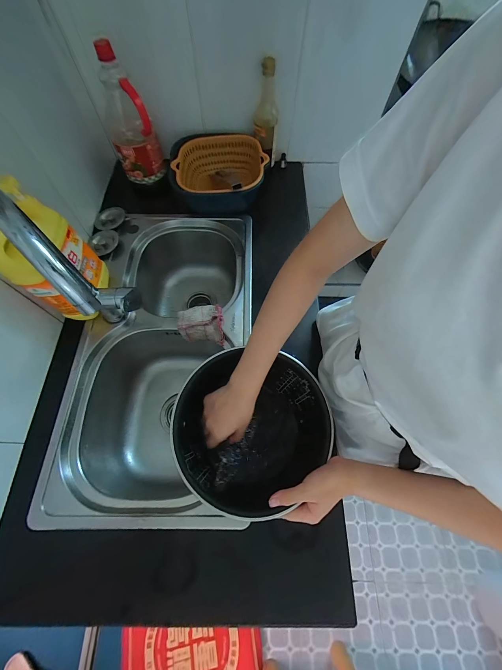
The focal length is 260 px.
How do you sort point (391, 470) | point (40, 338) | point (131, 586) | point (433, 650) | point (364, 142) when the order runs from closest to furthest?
1. point (364, 142)
2. point (391, 470)
3. point (131, 586)
4. point (40, 338)
5. point (433, 650)

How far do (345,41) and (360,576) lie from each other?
5.742ft

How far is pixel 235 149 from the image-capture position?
74.1cm

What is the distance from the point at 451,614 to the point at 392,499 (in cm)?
120.0

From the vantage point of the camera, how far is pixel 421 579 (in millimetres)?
1006

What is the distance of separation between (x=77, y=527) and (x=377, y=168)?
0.640 m

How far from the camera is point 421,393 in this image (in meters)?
0.240

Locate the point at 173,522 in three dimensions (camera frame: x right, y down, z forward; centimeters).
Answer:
(-13.0, 31.2, 43.8)

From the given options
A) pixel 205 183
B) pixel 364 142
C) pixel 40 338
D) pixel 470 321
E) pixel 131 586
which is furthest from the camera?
pixel 205 183

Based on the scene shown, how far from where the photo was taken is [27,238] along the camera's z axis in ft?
0.823

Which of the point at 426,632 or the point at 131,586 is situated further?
the point at 426,632

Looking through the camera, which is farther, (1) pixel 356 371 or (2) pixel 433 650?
(2) pixel 433 650

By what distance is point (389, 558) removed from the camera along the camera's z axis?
104.0cm

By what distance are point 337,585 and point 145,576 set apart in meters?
0.309

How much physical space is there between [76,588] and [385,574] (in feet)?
3.715

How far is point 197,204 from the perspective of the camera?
75.6cm

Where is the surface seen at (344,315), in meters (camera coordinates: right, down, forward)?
(0.170, -0.036, 0.476)

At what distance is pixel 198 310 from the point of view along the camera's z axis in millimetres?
614

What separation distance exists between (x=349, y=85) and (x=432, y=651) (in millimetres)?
1913

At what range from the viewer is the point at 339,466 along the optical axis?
35.4 cm

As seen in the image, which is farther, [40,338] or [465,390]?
[40,338]

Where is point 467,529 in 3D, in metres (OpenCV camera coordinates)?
(0.238, 0.214, 0.289)

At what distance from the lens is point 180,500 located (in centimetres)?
46.6
